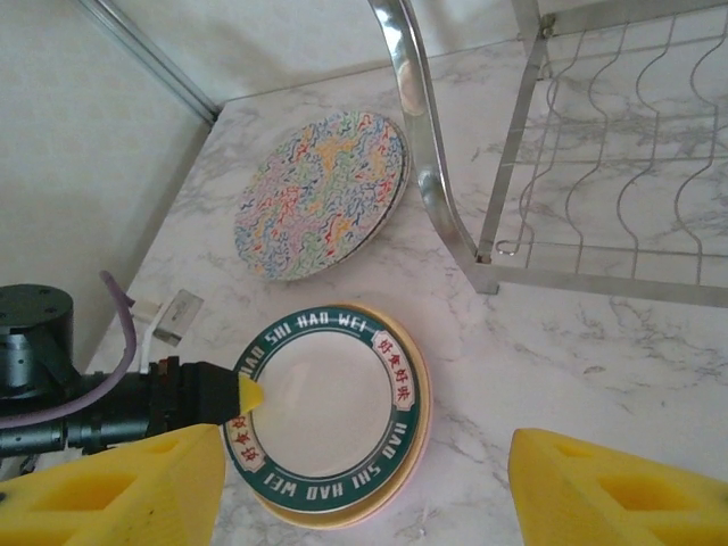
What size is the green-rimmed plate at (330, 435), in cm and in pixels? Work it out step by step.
True span ≈ 18.0 cm
Opposite edges: (305, 511), (343, 307)
Apparent span = √((343 − 305)² + (511 − 307)²) = 208 px
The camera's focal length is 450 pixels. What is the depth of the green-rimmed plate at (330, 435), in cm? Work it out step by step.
Distance from the camera = focal length × true span / apparent span = 450 × 18.0 / 208 = 38.9 cm
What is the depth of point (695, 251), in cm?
34.3
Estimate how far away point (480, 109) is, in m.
0.520
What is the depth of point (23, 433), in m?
0.304
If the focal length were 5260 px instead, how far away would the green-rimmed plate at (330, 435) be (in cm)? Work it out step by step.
Distance from the camera = focal length × true span / apparent span = 5260 × 18.0 / 208 = 455.2 cm
